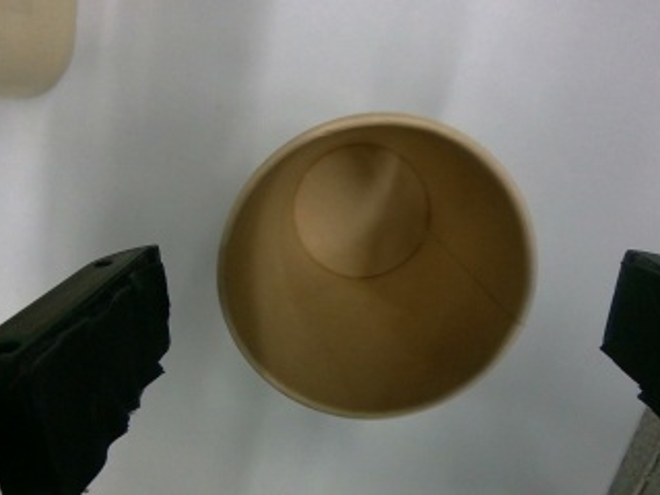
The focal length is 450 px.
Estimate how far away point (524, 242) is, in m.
0.100
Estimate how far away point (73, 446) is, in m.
0.064
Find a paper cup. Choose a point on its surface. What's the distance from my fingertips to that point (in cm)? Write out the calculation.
Where the fingertips would meet: pixel (382, 277), depth ≈ 11.4 cm
Paper cup: pixel (376, 265), depth ≈ 18.3 cm
Ahead = object depth − fingertip depth = 18.3 − 11.4 = 6.9 cm
Right of the fingertips ≈ 0.3 cm
Down from the fingertips ≈ -0.1 cm
Straight-line distance = √(ahead² + right² + down²) = √(6.9² + 0.3² + (-0.1)²) = 6.9 cm
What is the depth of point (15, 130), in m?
0.167
